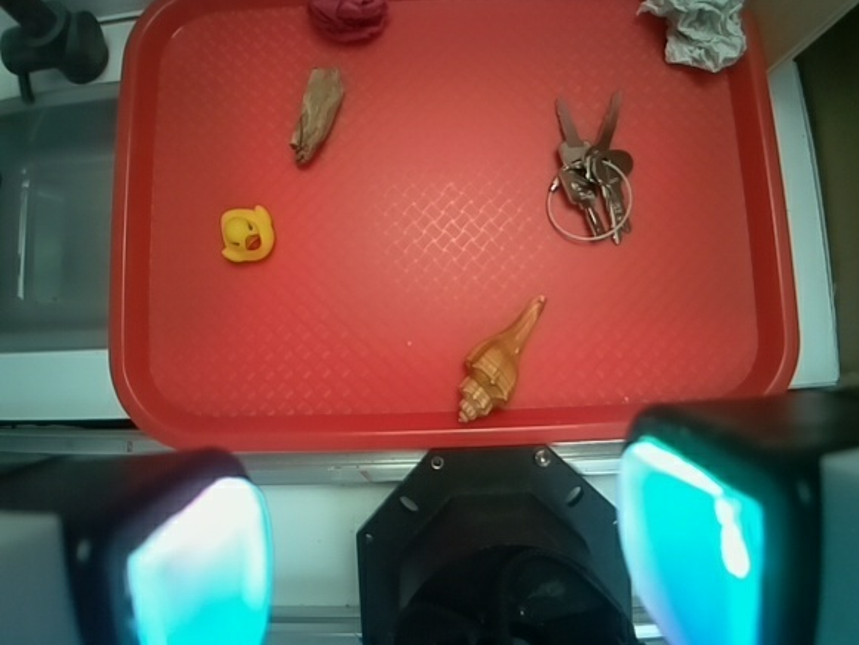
please estimate depth for the tray
(in millimeters)
=> Estimated at 297 mm.
Checking: how far is the tray at (416, 253) from the duck at (247, 232) (millimeters)?
=> I get 99 mm.
the duck how wide
(in millimeters)
=> My estimate is 30 mm.
What's the distance from my viewpoint to the duck (millimeters)?
=> Maybe 281 mm.
